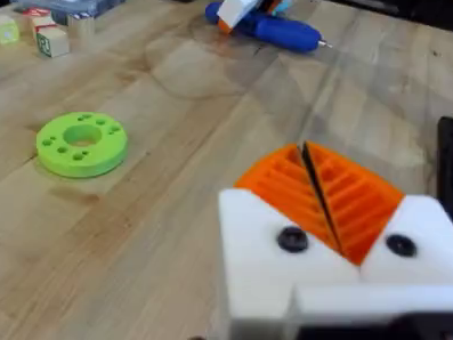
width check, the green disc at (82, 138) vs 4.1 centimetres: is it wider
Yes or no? yes
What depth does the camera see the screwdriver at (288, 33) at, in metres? Maybe 0.657 metres.
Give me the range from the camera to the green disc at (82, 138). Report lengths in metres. Roughly 0.435 metres.
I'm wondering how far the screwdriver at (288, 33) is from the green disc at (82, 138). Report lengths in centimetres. 38.0 centimetres
